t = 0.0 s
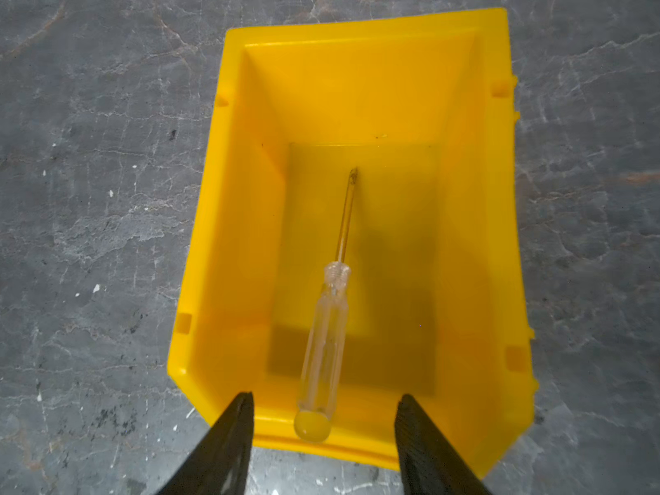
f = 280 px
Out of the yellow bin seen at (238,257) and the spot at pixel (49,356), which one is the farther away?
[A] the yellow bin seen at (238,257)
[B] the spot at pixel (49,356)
[B] the spot at pixel (49,356)
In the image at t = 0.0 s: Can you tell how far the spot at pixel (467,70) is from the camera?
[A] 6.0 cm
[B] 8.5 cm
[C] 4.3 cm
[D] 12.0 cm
[D] 12.0 cm
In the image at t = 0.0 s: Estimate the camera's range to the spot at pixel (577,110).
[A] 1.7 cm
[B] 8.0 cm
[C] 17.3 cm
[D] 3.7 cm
[C] 17.3 cm
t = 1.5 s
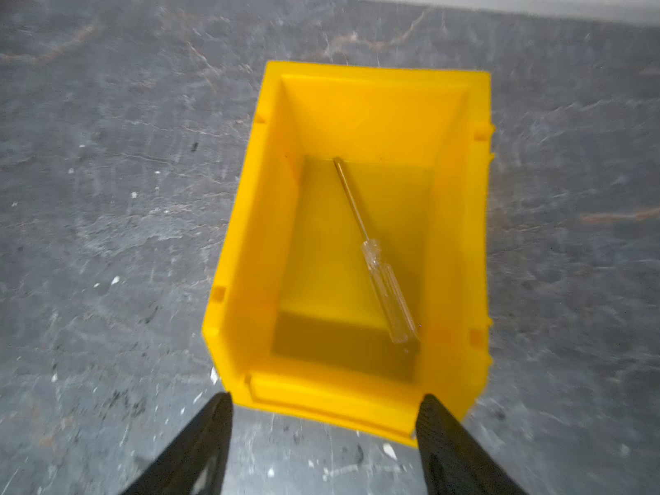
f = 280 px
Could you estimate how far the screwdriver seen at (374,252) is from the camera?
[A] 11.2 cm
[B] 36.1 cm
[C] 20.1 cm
[C] 20.1 cm
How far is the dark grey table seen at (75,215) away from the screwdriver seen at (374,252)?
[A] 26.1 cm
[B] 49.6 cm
[A] 26.1 cm
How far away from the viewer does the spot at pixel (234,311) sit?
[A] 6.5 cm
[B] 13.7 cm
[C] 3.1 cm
[B] 13.7 cm
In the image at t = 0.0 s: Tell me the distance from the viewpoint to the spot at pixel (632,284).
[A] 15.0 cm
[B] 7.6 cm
[A] 15.0 cm
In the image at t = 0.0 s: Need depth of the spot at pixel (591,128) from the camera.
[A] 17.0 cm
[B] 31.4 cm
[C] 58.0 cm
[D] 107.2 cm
[A] 17.0 cm
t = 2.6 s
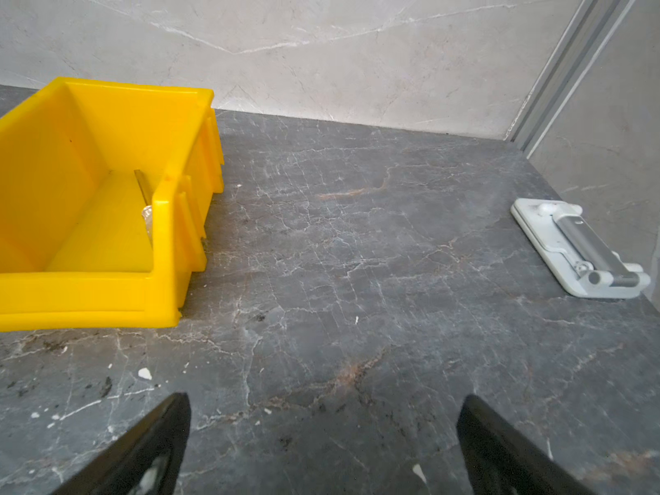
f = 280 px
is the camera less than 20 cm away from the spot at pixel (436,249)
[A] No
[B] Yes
[A] No
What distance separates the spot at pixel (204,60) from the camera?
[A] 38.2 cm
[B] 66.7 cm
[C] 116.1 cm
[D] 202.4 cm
[A] 38.2 cm
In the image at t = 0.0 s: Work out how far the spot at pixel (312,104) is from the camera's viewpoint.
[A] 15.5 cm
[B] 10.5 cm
[A] 15.5 cm
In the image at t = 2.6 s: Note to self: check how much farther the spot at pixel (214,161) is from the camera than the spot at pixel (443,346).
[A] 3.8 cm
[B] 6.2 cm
[A] 3.8 cm
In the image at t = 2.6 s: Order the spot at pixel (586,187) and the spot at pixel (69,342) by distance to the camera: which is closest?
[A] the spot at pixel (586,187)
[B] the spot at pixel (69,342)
[B] the spot at pixel (69,342)
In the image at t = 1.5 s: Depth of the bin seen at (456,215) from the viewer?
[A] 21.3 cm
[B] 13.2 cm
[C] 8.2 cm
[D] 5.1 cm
[B] 13.2 cm
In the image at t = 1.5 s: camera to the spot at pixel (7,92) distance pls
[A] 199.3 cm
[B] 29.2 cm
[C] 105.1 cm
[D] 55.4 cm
[B] 29.2 cm
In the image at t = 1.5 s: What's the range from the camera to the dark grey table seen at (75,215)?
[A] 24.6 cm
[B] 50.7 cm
[A] 24.6 cm
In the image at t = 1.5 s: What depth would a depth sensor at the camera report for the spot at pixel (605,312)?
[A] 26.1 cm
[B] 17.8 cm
[B] 17.8 cm
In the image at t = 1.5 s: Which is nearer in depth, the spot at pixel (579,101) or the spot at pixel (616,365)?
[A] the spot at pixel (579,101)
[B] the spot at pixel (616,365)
[B] the spot at pixel (616,365)
